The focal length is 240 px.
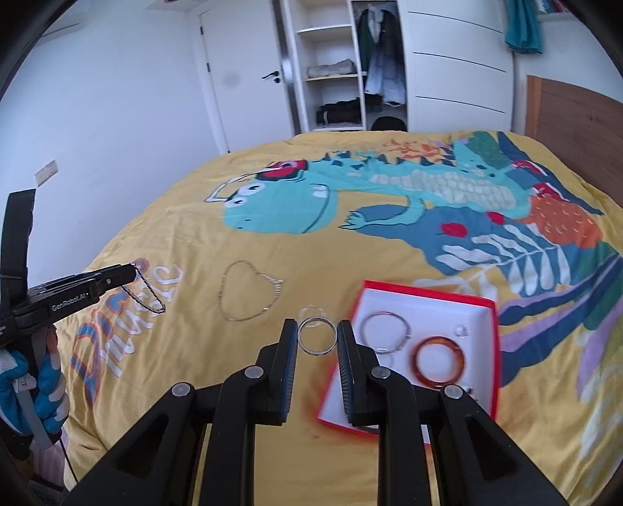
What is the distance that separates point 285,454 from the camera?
0.213m

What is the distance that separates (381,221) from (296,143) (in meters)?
0.772

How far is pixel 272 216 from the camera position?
1.902 feet

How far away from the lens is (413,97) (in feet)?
3.608

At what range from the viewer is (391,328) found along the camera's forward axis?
0.320m

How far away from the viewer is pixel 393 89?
1.114 m

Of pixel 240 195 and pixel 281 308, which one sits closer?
pixel 281 308

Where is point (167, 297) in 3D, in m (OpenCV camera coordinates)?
(-0.309, 0.067, 0.423)

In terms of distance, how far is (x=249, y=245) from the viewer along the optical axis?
0.501 meters

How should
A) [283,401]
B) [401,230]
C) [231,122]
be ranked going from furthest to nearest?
[231,122]
[401,230]
[283,401]

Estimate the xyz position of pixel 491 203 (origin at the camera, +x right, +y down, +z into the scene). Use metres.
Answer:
(0.464, -0.164, 0.498)

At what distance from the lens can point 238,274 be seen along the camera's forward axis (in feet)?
1.457

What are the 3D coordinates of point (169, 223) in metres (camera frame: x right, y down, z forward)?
(-0.472, -0.135, 0.659)

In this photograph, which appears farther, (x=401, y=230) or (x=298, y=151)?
(x=298, y=151)

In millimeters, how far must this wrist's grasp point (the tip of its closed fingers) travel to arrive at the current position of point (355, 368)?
52

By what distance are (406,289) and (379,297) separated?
0.045m

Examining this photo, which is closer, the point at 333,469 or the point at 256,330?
the point at 333,469

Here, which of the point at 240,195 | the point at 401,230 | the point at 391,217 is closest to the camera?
the point at 401,230

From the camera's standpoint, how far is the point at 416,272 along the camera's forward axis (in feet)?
1.235

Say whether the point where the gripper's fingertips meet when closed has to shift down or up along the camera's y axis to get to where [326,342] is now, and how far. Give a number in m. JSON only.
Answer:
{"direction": "down", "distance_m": 0.071}

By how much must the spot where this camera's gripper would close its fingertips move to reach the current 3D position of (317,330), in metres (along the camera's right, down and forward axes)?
(0.000, 0.057, 0.212)

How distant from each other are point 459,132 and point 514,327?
104.4 centimetres

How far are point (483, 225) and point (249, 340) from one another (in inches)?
20.61

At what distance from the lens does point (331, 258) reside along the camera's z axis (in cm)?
43.7

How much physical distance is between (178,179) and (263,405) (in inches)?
88.36

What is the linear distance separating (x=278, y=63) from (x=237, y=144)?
982mm

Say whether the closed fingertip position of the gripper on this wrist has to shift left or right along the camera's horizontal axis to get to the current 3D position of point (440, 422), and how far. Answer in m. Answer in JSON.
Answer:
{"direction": "right", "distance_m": 0.036}
